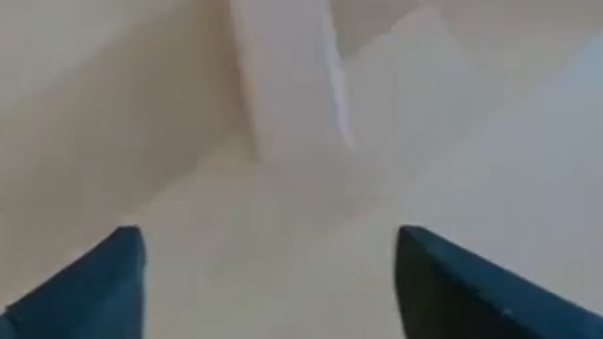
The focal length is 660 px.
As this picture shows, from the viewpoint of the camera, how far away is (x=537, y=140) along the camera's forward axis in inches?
10.51

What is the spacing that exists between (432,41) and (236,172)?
3.48 inches

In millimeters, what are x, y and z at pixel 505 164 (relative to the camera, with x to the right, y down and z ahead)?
(76, -2, 262)

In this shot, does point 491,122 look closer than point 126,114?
No

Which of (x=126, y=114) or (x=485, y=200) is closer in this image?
(x=126, y=114)

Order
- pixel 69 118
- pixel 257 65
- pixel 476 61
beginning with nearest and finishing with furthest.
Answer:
pixel 69 118, pixel 257 65, pixel 476 61

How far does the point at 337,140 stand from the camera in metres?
0.237

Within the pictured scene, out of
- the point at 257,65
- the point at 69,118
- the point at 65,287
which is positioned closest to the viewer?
the point at 65,287

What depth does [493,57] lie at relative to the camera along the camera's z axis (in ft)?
0.846

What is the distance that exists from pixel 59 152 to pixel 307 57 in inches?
3.60

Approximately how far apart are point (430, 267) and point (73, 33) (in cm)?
15.4

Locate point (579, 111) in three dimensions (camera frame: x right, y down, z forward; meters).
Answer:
(0.107, -0.023, 0.273)

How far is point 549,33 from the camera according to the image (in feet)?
0.873

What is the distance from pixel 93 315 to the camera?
0.071 meters

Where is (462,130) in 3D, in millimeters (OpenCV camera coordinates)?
(59, -15, 255)

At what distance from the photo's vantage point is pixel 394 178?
0.807 feet

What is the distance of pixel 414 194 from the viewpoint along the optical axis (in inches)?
9.82

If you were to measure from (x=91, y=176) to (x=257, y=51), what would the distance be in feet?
0.232

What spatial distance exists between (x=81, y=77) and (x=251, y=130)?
0.060 m

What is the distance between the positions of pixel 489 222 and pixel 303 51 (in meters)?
0.098

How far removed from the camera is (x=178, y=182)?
217mm

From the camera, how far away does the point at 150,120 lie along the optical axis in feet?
0.698

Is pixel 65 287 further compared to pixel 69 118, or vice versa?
pixel 69 118
